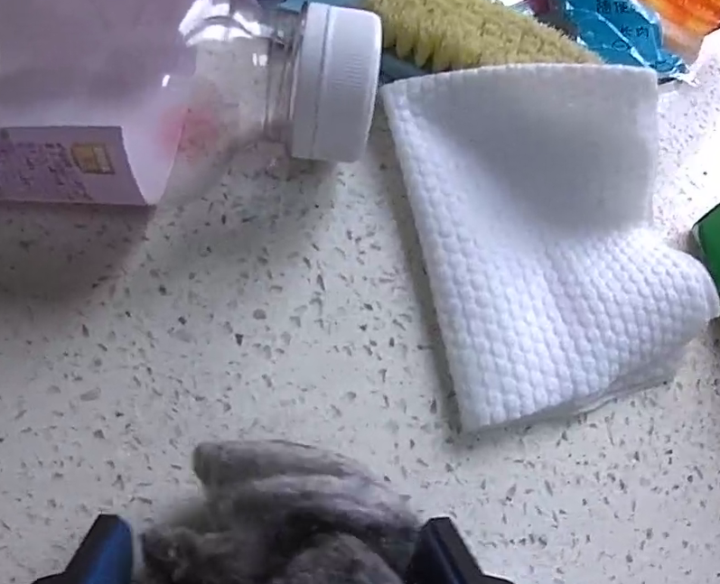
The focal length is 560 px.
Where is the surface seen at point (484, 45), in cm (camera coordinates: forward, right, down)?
(14.4, 3.7, -7.0)

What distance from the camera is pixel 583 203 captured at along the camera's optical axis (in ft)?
0.469

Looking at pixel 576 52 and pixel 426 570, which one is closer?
pixel 426 570

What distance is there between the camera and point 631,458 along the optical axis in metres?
0.134

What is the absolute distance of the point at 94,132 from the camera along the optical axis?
9.7 cm

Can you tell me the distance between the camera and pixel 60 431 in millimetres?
114

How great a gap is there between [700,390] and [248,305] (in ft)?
0.446

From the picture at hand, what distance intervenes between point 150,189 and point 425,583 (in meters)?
0.105

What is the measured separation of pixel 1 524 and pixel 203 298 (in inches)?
3.00

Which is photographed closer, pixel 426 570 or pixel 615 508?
pixel 426 570

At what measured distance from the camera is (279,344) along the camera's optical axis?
0.130 meters

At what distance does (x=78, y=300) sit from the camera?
0.126 meters

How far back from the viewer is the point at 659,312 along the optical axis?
0.133 metres

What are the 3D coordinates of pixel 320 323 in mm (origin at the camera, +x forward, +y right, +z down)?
(133, -10, 8)

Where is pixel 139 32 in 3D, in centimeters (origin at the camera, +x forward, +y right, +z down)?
(9.6, -4.1, -5.4)

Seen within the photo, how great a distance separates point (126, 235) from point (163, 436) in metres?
0.053

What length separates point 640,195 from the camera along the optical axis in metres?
0.144

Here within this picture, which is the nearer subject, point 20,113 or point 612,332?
point 20,113

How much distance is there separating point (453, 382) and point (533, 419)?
0.074 feet

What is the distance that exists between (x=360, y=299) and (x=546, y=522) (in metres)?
0.073

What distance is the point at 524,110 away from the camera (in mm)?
140
